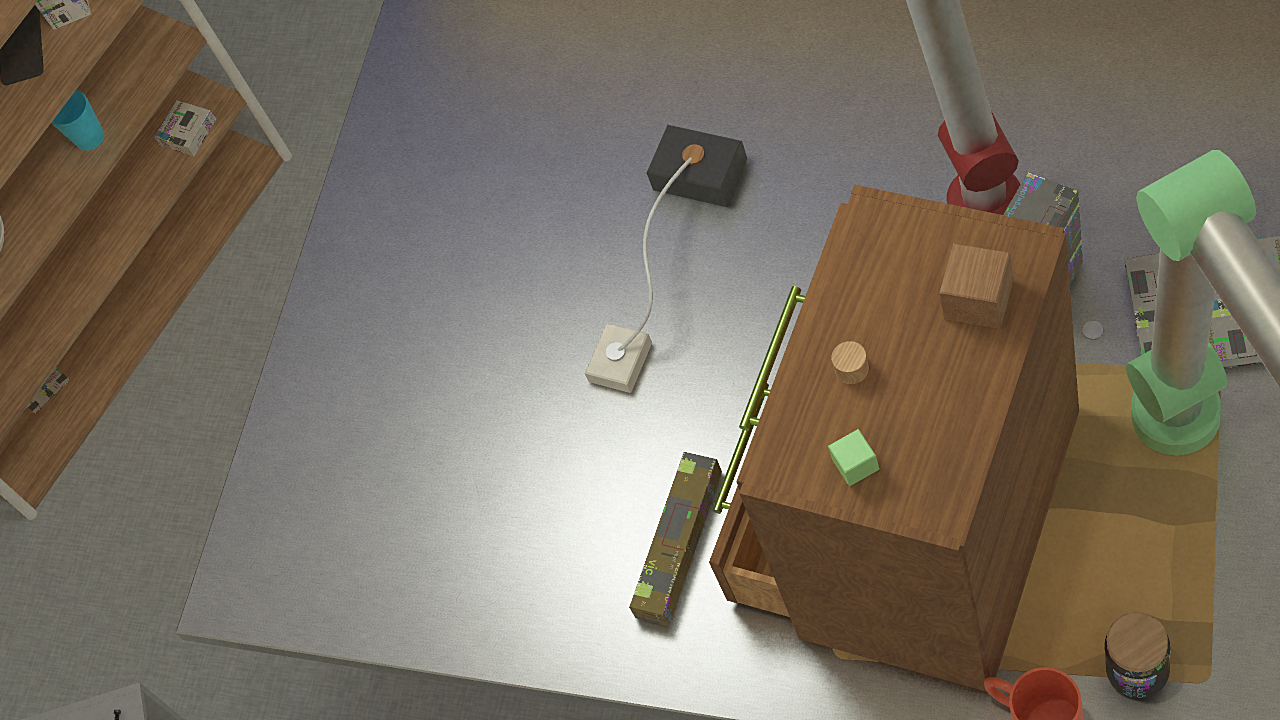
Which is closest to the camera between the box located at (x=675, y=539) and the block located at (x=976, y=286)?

the block

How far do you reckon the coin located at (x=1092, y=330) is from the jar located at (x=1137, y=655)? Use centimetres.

approximately 45 cm

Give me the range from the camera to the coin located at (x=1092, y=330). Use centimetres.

approximately 259 cm

